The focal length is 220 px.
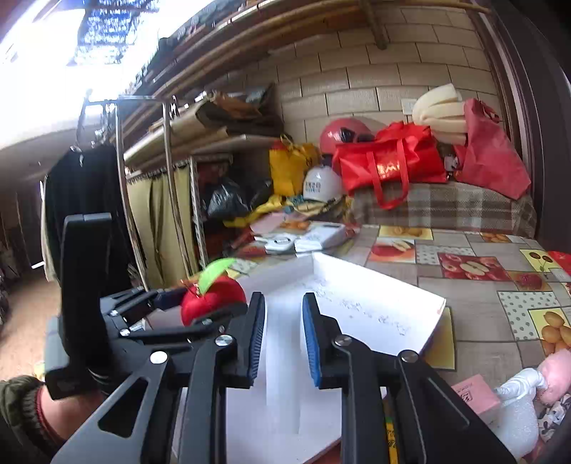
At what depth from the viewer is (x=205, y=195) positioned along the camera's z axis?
42.52 inches

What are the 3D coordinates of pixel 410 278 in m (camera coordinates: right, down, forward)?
(0.222, 0.063, 0.335)

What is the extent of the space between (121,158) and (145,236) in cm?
97.0

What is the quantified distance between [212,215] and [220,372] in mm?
1080

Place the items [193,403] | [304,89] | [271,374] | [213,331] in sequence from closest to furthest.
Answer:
[193,403]
[213,331]
[271,374]
[304,89]

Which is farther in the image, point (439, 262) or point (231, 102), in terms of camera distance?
point (231, 102)

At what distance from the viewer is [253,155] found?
1.241 metres

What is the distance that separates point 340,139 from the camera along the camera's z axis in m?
0.790

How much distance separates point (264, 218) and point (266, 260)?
581 millimetres

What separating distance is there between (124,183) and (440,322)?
96.2cm

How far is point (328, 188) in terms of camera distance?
885mm

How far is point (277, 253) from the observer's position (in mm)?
503

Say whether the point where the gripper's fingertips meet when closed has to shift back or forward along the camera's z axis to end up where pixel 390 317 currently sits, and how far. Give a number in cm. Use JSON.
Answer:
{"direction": "forward", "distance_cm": 12.1}

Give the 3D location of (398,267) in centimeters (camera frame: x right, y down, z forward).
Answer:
(22.2, 4.8, 38.0)

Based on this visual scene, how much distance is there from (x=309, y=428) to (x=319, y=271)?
27.8 cm

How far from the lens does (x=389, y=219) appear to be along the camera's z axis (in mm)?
702

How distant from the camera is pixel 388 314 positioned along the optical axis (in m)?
0.257

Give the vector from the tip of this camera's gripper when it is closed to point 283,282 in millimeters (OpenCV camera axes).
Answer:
(0, 30, 236)

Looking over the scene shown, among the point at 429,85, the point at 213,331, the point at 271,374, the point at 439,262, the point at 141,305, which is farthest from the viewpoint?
the point at 429,85

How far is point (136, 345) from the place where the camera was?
0.330ft

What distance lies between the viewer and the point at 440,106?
0.511 m

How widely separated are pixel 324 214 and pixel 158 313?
2.339 ft

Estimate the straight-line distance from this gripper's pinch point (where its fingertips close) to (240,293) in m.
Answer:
0.079

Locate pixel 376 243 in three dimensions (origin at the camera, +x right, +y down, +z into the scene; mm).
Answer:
(228, 3, 503)

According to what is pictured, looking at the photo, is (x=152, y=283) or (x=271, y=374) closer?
(x=271, y=374)

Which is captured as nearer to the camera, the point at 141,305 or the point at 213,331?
the point at 213,331

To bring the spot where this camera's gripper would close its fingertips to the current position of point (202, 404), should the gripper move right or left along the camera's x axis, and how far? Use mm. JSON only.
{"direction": "left", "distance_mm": 23}
